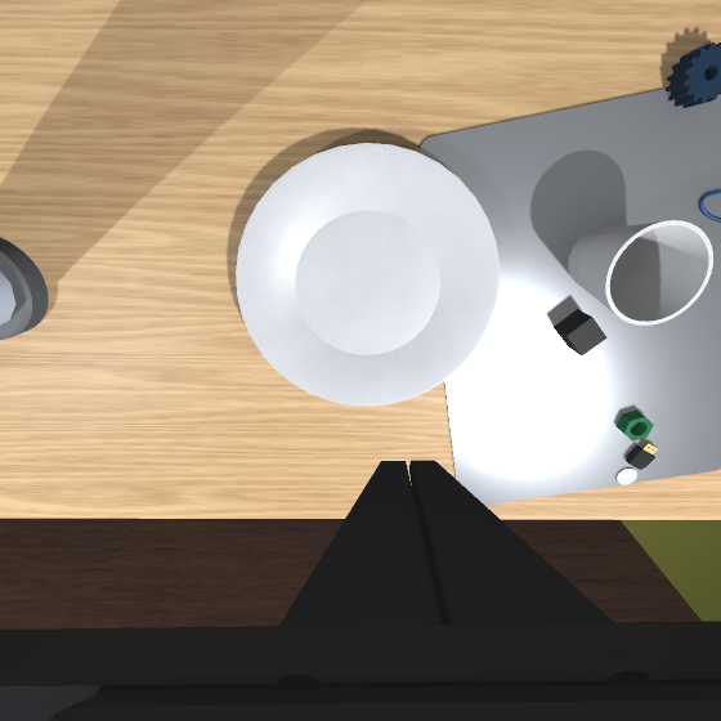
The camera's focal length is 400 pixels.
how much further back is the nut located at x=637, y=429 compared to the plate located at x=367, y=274 About 6.3 centimetres.
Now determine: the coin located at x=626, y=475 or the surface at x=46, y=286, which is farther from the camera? The coin located at x=626, y=475.
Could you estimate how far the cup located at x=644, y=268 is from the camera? About 33.3 centimetres.
